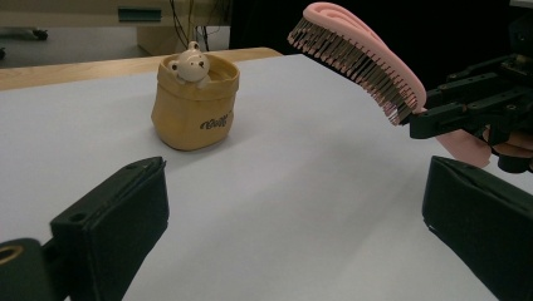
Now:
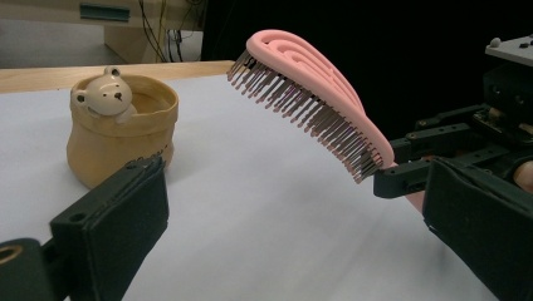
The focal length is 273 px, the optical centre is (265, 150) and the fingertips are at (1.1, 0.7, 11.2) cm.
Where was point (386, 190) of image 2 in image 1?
[420, 131]
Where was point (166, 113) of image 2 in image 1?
[231, 82]
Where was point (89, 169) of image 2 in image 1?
[174, 130]
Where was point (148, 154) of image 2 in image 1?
[217, 117]
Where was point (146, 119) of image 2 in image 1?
[218, 86]
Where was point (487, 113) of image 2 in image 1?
[514, 61]
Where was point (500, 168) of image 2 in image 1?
[524, 103]
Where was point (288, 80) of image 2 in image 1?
[339, 38]
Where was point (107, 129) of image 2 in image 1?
[190, 94]
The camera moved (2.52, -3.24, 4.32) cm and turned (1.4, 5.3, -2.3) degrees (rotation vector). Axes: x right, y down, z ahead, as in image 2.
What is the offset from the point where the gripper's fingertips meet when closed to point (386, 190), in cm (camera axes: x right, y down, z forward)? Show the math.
In image 1: (420, 131)
Lens distortion: small
Without the rotation = (420, 131) rotated by (-1.4, -5.3, 2.3) degrees = (389, 144)
Shift in y = 144 - 190 = -46 px
Pixels from centre = 144 - 150 = -6 px
Depth = (focal length · move down - pixels from centre · move ahead) / shift = (273 · (-3.24) - (-6) · 4.32) / (-46) = (-884.52 - (-25.92)) / (-46) = -858.6 / (-46) = 18.7 cm
Right of the camera = (x - centre x) · depth / focal length = (386 - 265) · 18.7 / 273 = 8.3 cm
Down from the camera = (y - centre y) · depth / focal length = (190 - 150) · 18.7 / 273 = 2.7 cm
Offset = (right, down, depth) - fingertips = (8.3, 2.7, 18.7) - (1.1, 0.7, 11.2) = (7.2, 2.0, 7.5) cm
Between the fingers? no
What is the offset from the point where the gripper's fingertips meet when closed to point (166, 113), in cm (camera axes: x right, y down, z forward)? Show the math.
In image 1: (231, 82)
Lens distortion: small
Without the rotation = (231, 82) rotated by (-1.4, -5.3, 2.3) degrees = (208, 86)
Shift in x = 208 - 166 = 42 px
Pixels from centre = 208 - 265 = -57 px
Depth = (focal length · move right - pixels from centre · move ahead) / shift = (273 · 2.52 - (-57) · 4.32) / 42 = (687.96 - (-246.24)) / 42 = 934.2 / 42 = 22.2 cm
Right of the camera = (x - centre x) · depth / focal length = (166 - 265) · 22.2 / 273 = -8.1 cm
Down from the camera = (y - centre y) · depth / focal length = (113 - 150) · 22.2 / 273 = -3.0 cm
Offset = (right, down, depth) - fingertips = (-8.1, -3.0, 22.2) - (1.1, 0.7, 11.2) = (-9.2, -3.7, 11.0) cm
Between the fingers? no
